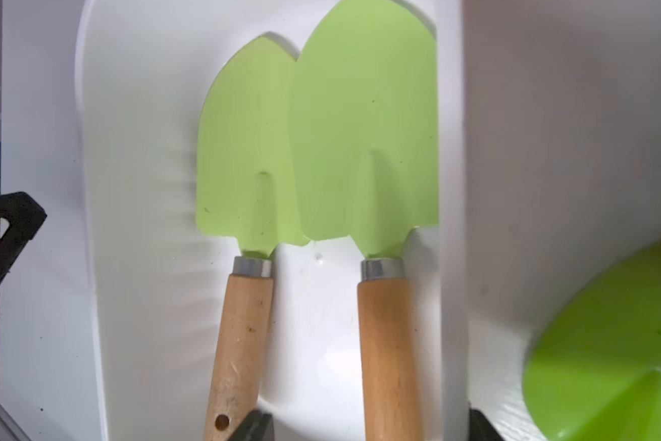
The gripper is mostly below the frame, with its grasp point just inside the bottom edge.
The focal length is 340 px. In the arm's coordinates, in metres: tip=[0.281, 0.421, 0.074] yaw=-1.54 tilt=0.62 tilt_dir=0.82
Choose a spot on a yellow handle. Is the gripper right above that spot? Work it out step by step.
Yellow handle: at (391, 388)
Going straight down, the gripper lands at: (401, 379)
Offset right in the image ≈ -0.003 m
Offset up in the image ≈ -0.004 m
Image right, in the arm's axes = (cos(yaw), sin(yaw)) = (cos(-1.54), sin(-1.54)) = (0.031, -1.000)
Image up, in the arm's axes = (-sin(yaw), cos(yaw)) = (1.000, 0.031)
Move = offset right × image right + offset up × image up = -0.003 × (0.031, -1.000) + (-0.004) × (1.000, 0.031) = (-0.004, 0.003) m
Goal = tip + move = (0.281, 0.421) + (-0.004, 0.003) = (0.277, 0.424) m
Length of the move = √((-0.004)² + 0.003²) = 0.005 m
Lined up (within 0.02 m)? 0.005 < 0.02, so yes
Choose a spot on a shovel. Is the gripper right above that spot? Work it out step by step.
Shovel: at (246, 186)
Going straight down, the gripper lands at: (401, 379)
Offset right in the image ≈ -0.083 m
Offset up in the image ≈ 0.069 m
Image right, in the arm's axes = (cos(yaw), sin(yaw)) = (cos(-1.54), sin(-1.54)) = (0.031, -1.000)
Image up, in the arm's axes = (-sin(yaw), cos(yaw)) = (1.000, 0.031)
Move = offset right × image right + offset up × image up = -0.083 × (0.031, -1.000) + 0.069 × (1.000, 0.031) = (0.066, 0.085) m
Goal = tip + move = (0.281, 0.421) + (0.066, 0.085) = (0.347, 0.506) m
Length of the move = √(0.066² + 0.085²) = 0.108 m
Lined up (within 0.02 m)? 0.108 ≥ 0.02, so no
